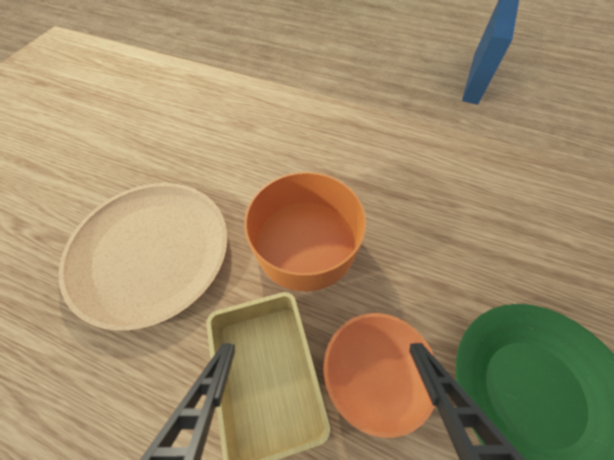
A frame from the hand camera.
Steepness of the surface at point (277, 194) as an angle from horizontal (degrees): 86°
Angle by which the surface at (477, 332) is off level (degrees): 28°
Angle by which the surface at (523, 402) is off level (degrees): 0°
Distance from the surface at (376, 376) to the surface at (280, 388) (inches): 3 inches
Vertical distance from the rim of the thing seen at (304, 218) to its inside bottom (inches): 2 inches
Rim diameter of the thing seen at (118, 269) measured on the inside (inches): 6 inches
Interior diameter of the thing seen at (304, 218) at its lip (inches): 4 inches
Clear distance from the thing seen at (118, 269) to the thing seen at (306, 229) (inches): 1 inch
